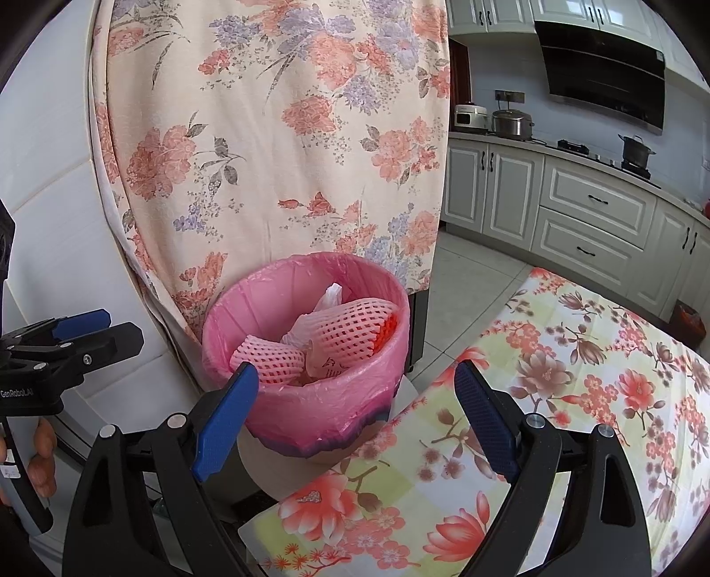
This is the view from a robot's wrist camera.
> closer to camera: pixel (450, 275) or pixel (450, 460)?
pixel (450, 460)
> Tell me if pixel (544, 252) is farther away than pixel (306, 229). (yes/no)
yes
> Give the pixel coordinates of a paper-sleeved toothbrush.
not in view
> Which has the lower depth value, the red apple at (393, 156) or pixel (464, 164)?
not in the image
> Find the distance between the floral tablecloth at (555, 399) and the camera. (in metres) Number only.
0.235
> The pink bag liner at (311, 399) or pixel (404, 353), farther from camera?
pixel (404, 353)
